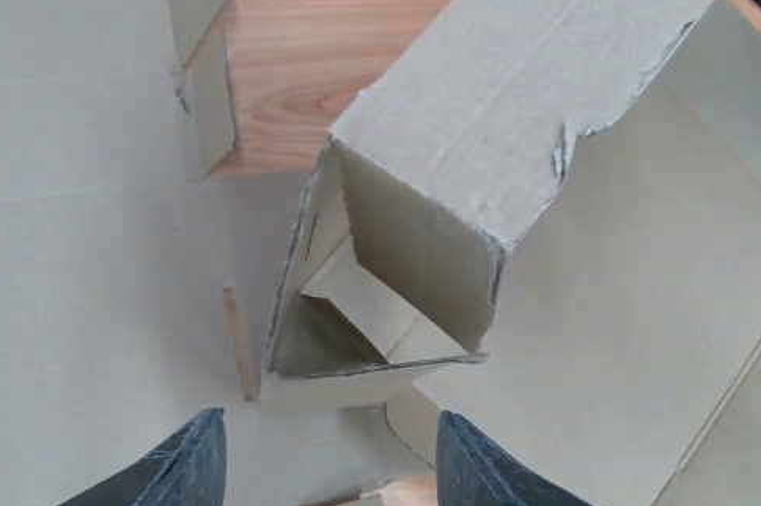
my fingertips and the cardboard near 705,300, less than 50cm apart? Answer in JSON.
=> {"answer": true}
